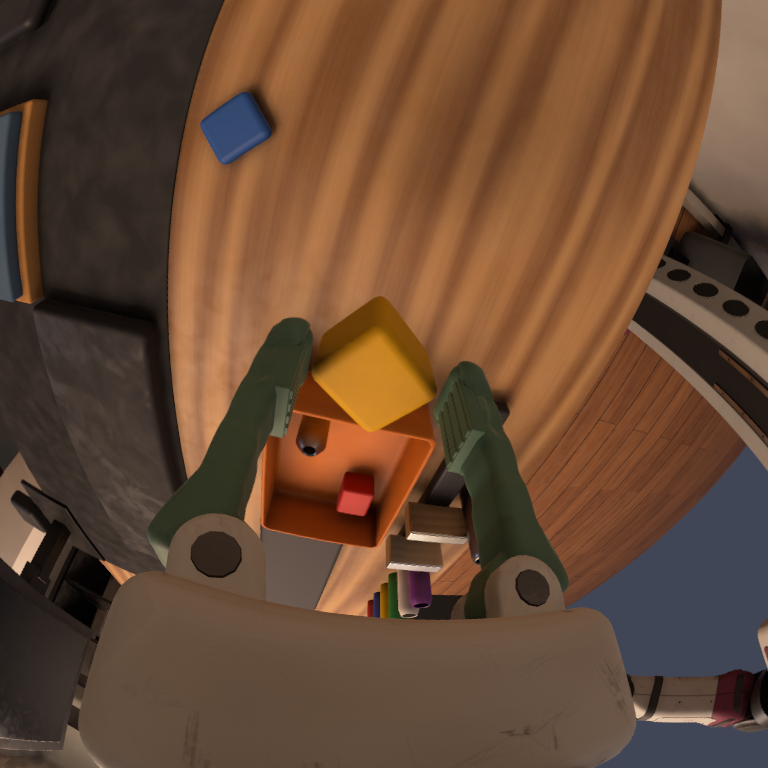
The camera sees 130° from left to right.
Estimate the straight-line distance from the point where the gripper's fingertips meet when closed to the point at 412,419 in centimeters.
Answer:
15.1

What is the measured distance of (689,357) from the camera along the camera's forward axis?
0.477 metres

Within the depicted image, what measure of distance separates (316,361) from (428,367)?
48 mm

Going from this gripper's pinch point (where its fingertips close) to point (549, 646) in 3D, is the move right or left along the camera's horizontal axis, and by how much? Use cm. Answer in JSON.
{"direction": "right", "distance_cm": 2.9}

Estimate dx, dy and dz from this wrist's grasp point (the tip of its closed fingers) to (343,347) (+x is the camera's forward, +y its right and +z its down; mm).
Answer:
(-10, -13, -9)

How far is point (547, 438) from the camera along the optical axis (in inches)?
13.87

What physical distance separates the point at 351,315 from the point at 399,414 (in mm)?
48

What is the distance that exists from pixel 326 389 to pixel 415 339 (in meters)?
0.047

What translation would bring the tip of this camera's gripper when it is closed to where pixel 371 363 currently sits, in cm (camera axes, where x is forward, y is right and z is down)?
(-0.9, -0.2, -0.3)

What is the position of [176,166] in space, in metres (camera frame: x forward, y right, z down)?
(0.191, -0.163, -0.170)

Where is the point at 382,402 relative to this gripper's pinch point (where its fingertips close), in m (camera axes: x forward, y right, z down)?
(0.001, 0.002, 0.012)

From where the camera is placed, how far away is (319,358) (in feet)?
0.434

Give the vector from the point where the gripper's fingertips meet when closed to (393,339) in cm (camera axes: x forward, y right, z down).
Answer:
(-1.3, 0.6, -1.2)

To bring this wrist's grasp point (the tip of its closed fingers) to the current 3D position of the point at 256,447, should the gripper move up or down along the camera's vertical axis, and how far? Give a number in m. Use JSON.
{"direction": "down", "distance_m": 0.020}

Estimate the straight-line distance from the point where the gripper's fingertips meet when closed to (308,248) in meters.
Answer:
0.154

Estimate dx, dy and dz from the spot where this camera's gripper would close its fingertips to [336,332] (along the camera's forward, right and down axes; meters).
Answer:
(0.007, -0.018, -0.018)

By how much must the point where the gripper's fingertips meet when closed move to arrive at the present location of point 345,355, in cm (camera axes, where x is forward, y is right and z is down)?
(-1.1, -1.2, -0.6)

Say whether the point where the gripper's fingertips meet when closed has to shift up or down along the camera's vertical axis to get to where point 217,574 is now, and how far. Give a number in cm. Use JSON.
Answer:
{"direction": "down", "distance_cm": 3.6}

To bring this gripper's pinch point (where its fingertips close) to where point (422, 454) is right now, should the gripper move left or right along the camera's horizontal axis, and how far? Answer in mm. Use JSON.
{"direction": "right", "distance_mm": 36}

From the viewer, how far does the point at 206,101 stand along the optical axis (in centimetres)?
16.6
